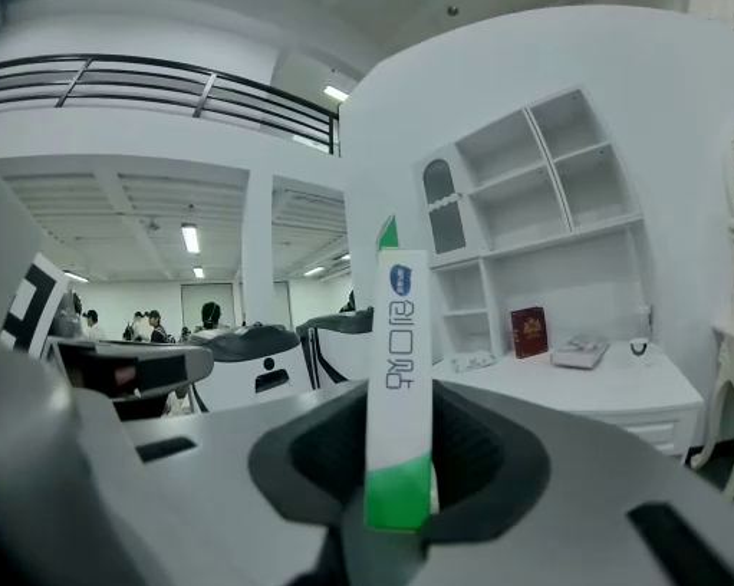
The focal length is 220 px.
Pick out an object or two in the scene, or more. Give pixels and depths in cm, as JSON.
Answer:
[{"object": "small packet", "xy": [398, 365], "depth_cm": 9.1}]

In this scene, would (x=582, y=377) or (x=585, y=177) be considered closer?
(x=582, y=377)

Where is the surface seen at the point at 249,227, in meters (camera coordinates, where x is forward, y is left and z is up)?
(1.706, 1.003, 0.526)

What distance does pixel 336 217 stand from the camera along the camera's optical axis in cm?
354.3

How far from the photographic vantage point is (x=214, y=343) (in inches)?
34.43

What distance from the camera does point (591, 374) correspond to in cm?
50.0

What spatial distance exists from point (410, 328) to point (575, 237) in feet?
3.357

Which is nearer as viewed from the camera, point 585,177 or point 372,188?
point 585,177

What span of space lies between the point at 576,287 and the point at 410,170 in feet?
4.591

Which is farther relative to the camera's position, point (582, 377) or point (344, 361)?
point (344, 361)

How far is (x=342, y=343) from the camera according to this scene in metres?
1.292

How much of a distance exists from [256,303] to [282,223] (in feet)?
7.093

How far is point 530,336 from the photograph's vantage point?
0.852 meters

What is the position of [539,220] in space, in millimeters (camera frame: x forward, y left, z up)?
(857, -874, 363)

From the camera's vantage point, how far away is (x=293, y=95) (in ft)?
7.142

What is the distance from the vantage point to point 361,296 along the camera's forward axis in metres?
2.179

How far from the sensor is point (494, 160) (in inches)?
39.06

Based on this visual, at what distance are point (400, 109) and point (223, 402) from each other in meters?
2.373
